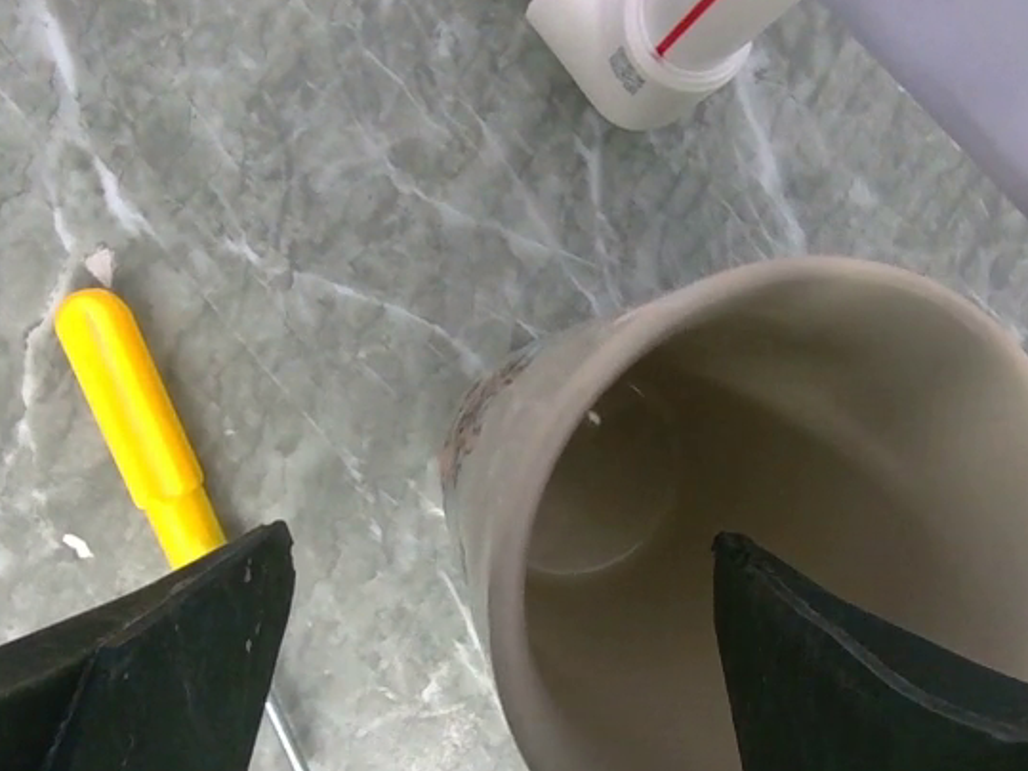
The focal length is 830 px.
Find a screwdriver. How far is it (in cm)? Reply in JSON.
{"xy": [128, 399], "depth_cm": 20.7}
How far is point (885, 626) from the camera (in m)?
0.099
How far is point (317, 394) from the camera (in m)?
0.232
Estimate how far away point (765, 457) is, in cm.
18.8
